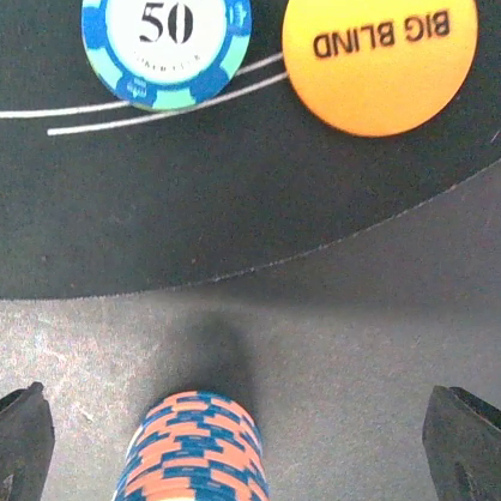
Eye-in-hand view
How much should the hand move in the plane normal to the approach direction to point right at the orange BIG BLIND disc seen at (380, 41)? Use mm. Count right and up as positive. (35, 68)
